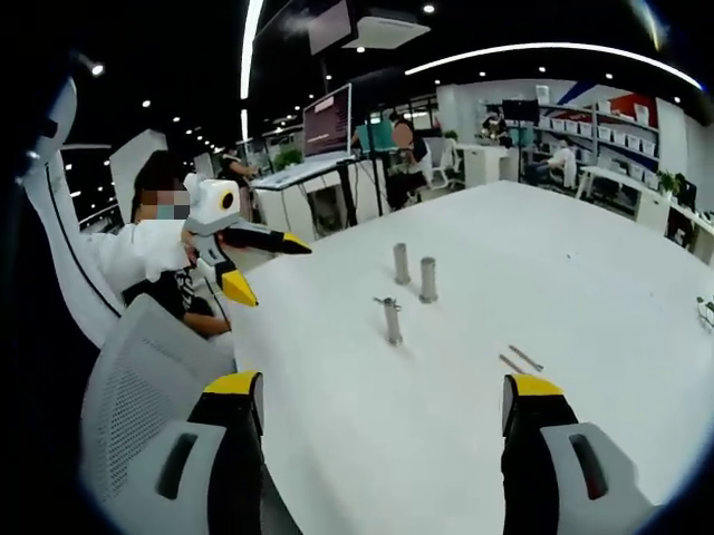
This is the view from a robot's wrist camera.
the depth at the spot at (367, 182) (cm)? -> 205.0 centimeters.
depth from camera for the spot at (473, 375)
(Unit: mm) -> 219 millimeters.
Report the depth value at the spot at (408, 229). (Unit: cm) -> 56.7 centimeters.
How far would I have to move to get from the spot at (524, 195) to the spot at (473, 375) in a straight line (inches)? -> 31.3 inches.
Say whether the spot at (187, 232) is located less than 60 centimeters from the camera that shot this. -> Yep.
